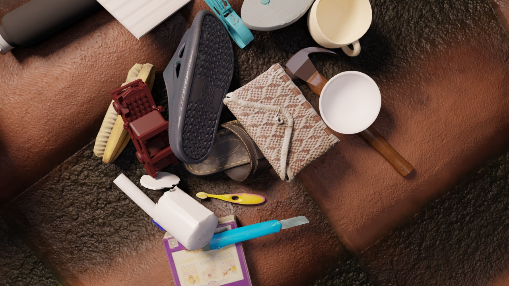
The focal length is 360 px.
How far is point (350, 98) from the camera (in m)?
0.639
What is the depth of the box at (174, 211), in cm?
66.4
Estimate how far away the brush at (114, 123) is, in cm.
65.5
